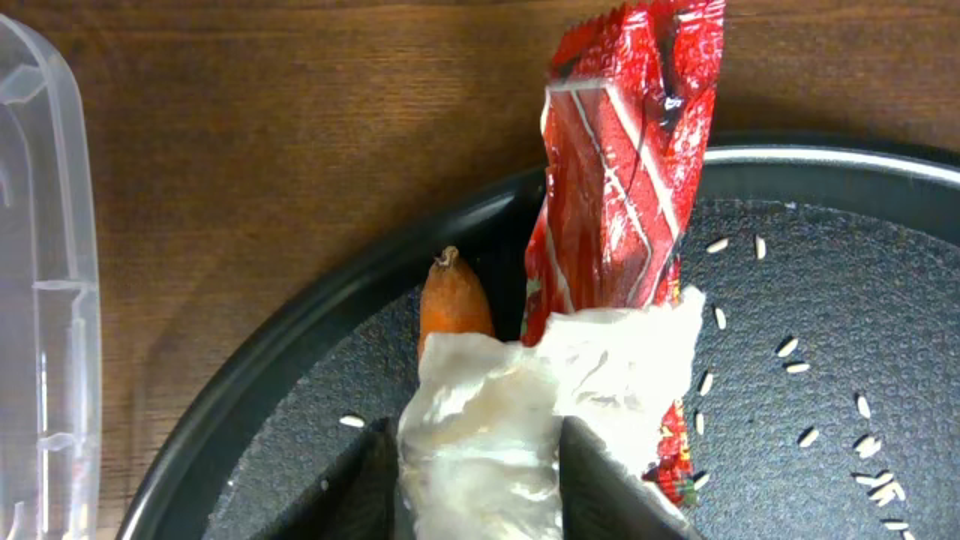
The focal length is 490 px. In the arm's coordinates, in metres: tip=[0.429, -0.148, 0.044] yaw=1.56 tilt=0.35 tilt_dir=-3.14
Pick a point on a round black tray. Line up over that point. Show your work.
Round black tray: pixel (888, 182)
Going straight down, the gripper lands at: (476, 443)
Error right in the image ≈ 0.106 m
Error up in the image ≈ 0.055 m
Image right, in the arm's axes = (cos(yaw), sin(yaw)) = (cos(1.56), sin(1.56)) = (0.011, 1.000)
Image up, in the arm's axes = (-sin(yaw), cos(yaw)) = (-1.000, 0.011)
Move = error right · image right + error up · image up = 0.106 · (0.011, 1.000) + 0.055 · (-1.000, 0.011) = (-0.054, 0.107) m
Goal = tip + move = (0.429, -0.148) + (-0.054, 0.107) = (0.375, -0.041) m
Length of the move = √((-0.054)² + 0.107²) = 0.120 m
Lined up before moving (within 0.02 m)? 0.120 ≥ 0.02, so no
